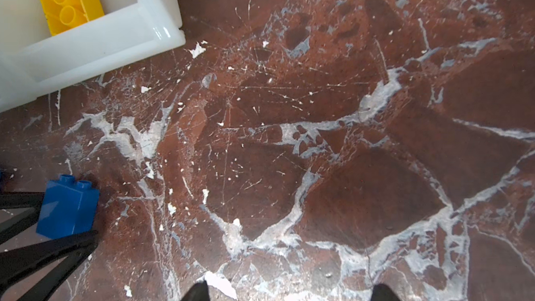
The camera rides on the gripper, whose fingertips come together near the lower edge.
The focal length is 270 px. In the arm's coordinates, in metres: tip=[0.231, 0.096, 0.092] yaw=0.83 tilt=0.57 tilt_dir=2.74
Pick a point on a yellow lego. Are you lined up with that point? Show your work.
Yellow lego: at (72, 7)
Going straight down, the gripper lands at: (311, 231)
Gap right in the picture: about -0.164 m
Gap up in the picture: about 0.145 m
Picture right, in the arm's axes = (cos(yaw), sin(yaw)) = (cos(0.83), sin(0.83)) = (0.675, 0.738)
Picture up, in the arm's axes = (-sin(yaw), cos(yaw)) = (-0.738, 0.675)
Move = gap right * picture right + gap up * picture up = -0.164 * (0.675, 0.738) + 0.145 * (-0.738, 0.675) = (-0.218, -0.023) m
New position = tip + move = (0.231, 0.096) + (-0.218, -0.023) = (0.013, 0.073) m
Length of the move = sqrt((-0.218)^2 + (-0.023)^2) = 0.219 m
Lined up (within 0.02 m)? 0.219 >= 0.02, so no
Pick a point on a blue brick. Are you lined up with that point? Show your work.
Blue brick: at (70, 204)
Going straight down, the gripper lands at: (311, 231)
Gap right in the picture: about -0.175 m
Gap up in the picture: about 0.015 m
Picture right, in the arm's axes = (cos(yaw), sin(yaw)) = (cos(0.83), sin(0.83)) = (0.675, 0.738)
Picture up, in the arm's axes = (-sin(yaw), cos(yaw)) = (-0.738, 0.675)
Move = gap right * picture right + gap up * picture up = -0.175 * (0.675, 0.738) + 0.015 * (-0.738, 0.675) = (-0.129, -0.119) m
New position = tip + move = (0.231, 0.096) + (-0.129, -0.119) = (0.102, -0.023) m
Length of the move = sqrt((-0.129)^2 + (-0.119)^2) = 0.176 m
Lined up (within 0.02 m)? 0.176 >= 0.02, so no
